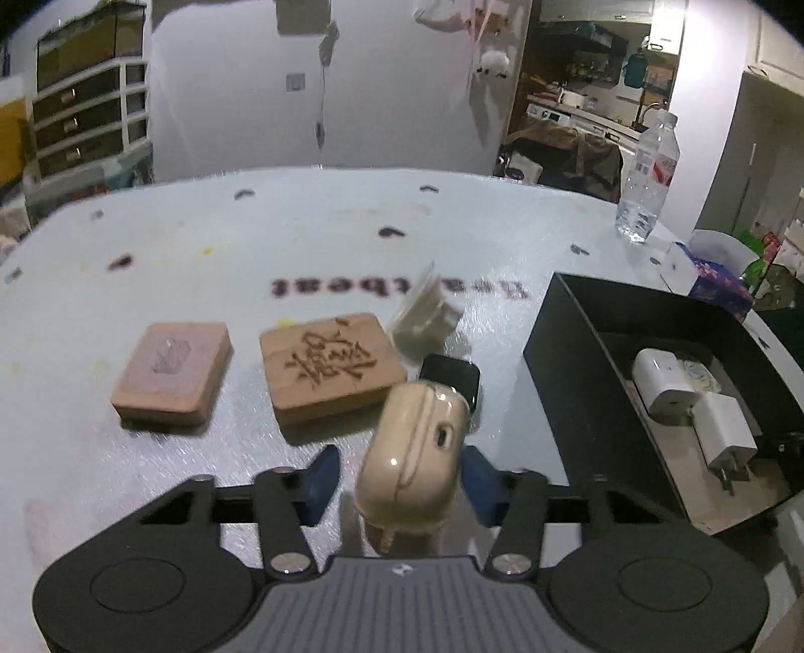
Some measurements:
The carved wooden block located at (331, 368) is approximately 0.08 m in width.
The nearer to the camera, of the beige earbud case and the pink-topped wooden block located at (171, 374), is the beige earbud case.
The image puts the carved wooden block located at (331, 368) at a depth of 0.20 m.
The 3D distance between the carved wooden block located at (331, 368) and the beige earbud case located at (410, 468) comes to 0.08 m.
